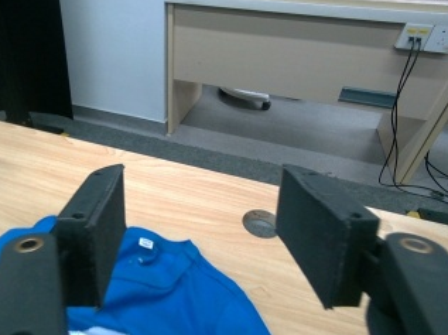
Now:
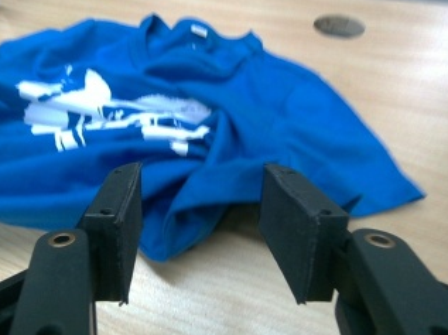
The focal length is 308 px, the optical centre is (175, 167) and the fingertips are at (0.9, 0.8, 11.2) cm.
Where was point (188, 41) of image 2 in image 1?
[135, 253]
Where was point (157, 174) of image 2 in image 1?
out of view
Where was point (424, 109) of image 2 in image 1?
[327, 328]
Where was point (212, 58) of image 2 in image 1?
[156, 272]
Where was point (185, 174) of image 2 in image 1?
out of view
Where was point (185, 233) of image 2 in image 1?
out of view
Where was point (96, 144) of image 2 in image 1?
out of view
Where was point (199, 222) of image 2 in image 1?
out of view
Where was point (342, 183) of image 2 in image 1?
out of view
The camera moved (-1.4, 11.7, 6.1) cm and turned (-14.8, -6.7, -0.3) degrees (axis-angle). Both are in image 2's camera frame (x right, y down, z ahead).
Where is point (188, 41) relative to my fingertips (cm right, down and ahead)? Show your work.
Match in image 1: (135, 253)
Lens distortion: small
Without the rotation = (135, 253) rotated by (14.8, 6.7, 0.3) degrees = (172, 171)
Parallax in y = 171 − 41 = 130 px
Pixels from centre = 171 − 167 = 4 px
Depth = (focal length × move down − pixels from centre × move ahead) / parallax = (308 × 11.7 − 4 × 6.1) / 130 = (3603.6 − 24.4) / 130 = 3579.2 / 130 = 27.5 cm
Right of the camera = (x − centre x) × depth / focal length = (188 − 175) × 27.5 / 308 = 1.2 cm
Down from the camera = (y − centre y) × depth / focal length = (41 − 167) × 27.5 / 308 = -11.2 cm
From the fingertips = (right, down, depth) − fingertips = (1.2, -11.2, 27.5) − (0.9, 0.8, 11.2) = (0.3, -12.0, 16.3) cm
Is that point where the fingertips would close? no
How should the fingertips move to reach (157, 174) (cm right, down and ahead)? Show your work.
Match in image 1: out of view, so can't triangulate
Depth by eye ≈ 16.4 cm
Right of the camera = (x − centre x) × depth / focal length = (157 − 175) × 16.4 / 308 = -1.0 cm
Down from the camera = (y − centre y) × depth / focal length = (174 − 167) × 16.4 / 308 = 0.4 cm
From the fingertips = (right, down, depth) − fingertips = (-1.0, 0.4, 16.4) − (0.9, 0.8, 11.2) = (-1.9, -0.4, 5.2) cm
Is that point where the fingertips would close? no
